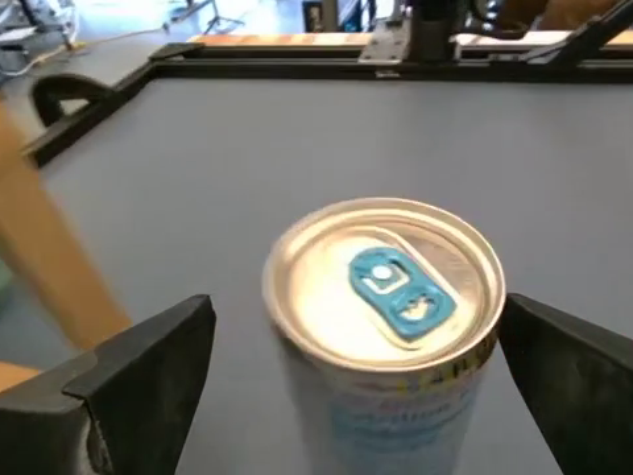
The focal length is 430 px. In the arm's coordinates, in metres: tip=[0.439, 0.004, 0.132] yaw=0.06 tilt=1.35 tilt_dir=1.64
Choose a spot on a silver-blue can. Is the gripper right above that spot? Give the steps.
Silver-blue can: pixel (384, 285)
Spot straight below the gripper: (356, 316)
Error right in the image ≈ 0.006 m
Error up in the image ≈ -0.004 m
Image right, in the arm's axes = (cos(yaw), sin(yaw)) = (cos(0.06), sin(0.06)) = (0.998, 0.060)
Image up, in the arm's axes = (-sin(yaw), cos(yaw)) = (-0.060, 0.998)
Move = error right * image right + error up * image up = 0.006 * (0.998, 0.060) + (-0.004) * (-0.060, 0.998) = (0.006, -0.004) m
New position = tip + move = (0.439, 0.004) + (0.006, -0.004) = (0.445, 0.000) m
Length of the move = sqrt(0.006^2 + (-0.004)^2) = 0.007 m
Lined up (within 0.02 m)? 0.007 < 0.02, so yes
